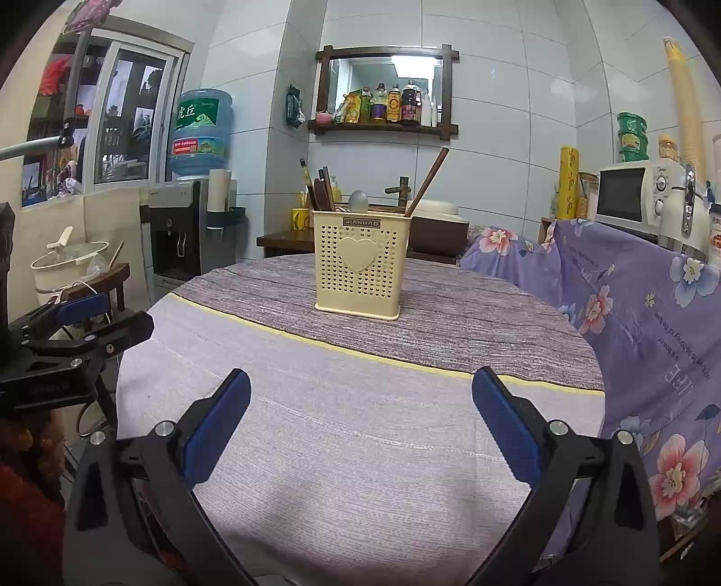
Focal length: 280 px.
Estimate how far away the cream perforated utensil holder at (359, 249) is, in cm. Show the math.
Real size ≈ 13.3 cm
Edge pixels: (315, 257), (404, 268)
Size in pixels = √((404 − 315)² + (268 − 257)²) = 90 px
Depth = focal length × real size / size in pixels = 280 × 13.3 / 90 = 41.4 cm
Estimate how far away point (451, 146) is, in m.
1.210
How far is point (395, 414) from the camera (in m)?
0.230
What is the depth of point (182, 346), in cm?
29.9
